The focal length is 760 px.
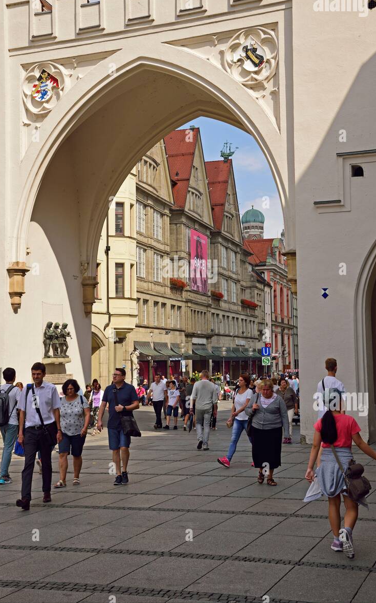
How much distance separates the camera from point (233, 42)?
17.8 metres

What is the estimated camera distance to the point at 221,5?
17831 mm

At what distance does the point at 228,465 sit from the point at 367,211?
641 cm

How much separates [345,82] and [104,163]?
885 cm

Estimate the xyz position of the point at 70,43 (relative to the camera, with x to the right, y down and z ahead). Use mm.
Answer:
(-2959, -6520, 19250)

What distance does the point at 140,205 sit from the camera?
48.5 m

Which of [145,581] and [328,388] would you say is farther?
[328,388]

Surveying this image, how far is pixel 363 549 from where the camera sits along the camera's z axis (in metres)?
7.05

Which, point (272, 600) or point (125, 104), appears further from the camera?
point (125, 104)

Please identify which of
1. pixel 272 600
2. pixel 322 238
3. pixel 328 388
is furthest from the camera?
pixel 322 238

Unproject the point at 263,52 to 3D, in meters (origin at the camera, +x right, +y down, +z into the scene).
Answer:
(1.74, -5.71, 17.48)

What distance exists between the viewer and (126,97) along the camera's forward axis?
2152 centimetres

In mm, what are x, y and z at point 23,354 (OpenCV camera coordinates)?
(-4333, 1396, 20197)

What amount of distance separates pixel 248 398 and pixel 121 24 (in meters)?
10.9

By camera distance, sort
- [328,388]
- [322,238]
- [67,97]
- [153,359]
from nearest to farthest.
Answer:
[328,388], [322,238], [67,97], [153,359]

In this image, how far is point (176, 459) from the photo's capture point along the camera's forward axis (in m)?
14.5

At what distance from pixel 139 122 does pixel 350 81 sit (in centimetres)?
798

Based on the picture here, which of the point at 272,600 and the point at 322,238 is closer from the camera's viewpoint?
the point at 272,600

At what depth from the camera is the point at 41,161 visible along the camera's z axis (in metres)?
19.5

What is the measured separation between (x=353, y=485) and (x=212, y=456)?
26.9ft

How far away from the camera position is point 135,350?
4548 centimetres

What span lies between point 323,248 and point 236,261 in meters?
61.4

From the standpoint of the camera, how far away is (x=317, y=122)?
1656cm
